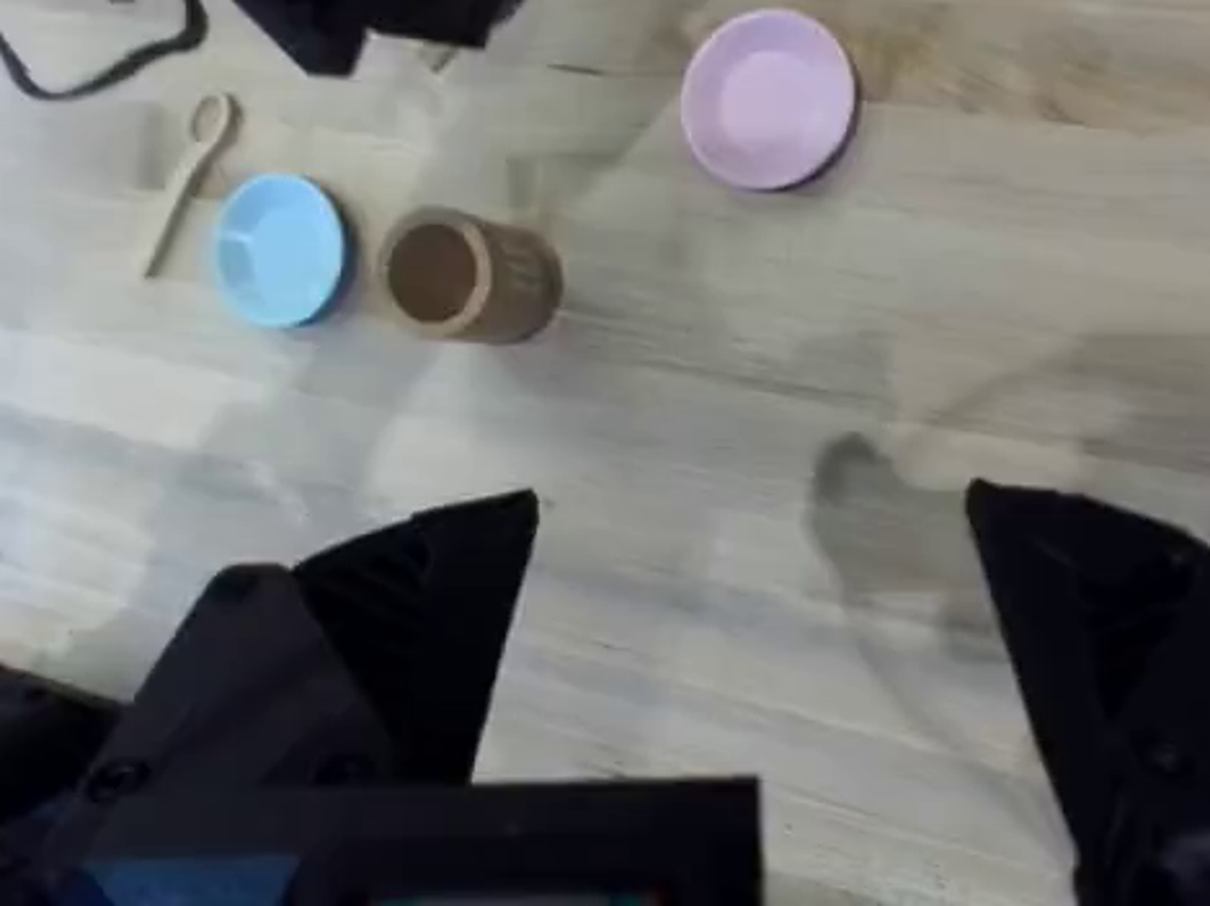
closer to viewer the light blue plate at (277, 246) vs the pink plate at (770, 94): pink plate
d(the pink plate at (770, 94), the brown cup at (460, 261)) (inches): 6.4
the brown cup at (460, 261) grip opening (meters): 0.053
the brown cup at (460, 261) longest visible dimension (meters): 0.081
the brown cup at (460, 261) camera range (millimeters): 446
